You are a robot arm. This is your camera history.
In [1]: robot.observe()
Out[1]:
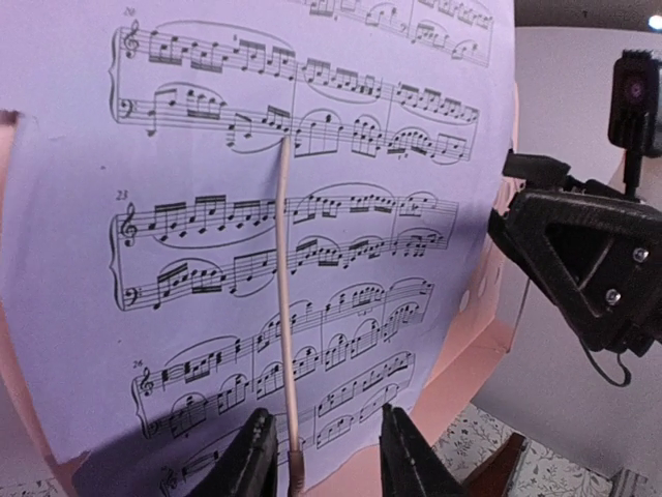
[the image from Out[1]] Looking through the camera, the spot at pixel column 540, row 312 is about 69.5 cm away.
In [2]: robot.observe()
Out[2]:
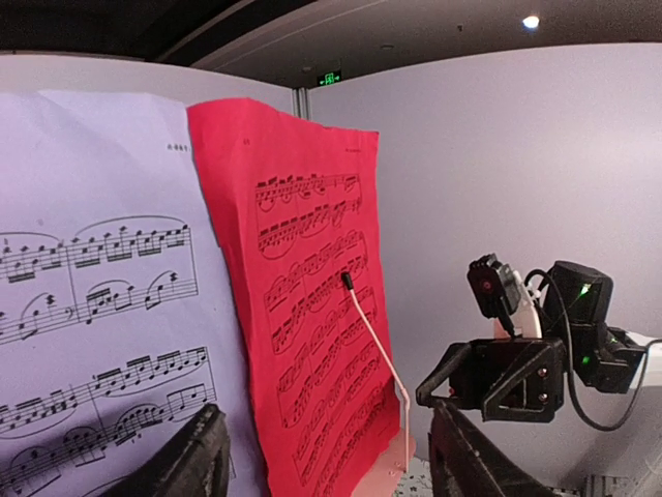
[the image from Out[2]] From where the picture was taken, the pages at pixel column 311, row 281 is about 20.7 cm away.
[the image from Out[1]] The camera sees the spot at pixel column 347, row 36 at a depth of 10.6 cm.
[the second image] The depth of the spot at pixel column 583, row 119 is 49.7 cm.
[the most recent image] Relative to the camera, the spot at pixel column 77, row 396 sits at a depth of 8.9 cm.
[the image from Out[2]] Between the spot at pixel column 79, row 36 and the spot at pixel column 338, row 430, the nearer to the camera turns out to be the spot at pixel column 338, row 430.
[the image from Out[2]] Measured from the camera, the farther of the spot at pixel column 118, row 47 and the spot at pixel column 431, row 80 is the spot at pixel column 118, row 47.
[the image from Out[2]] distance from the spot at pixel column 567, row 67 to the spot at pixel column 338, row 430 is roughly 68.4 cm
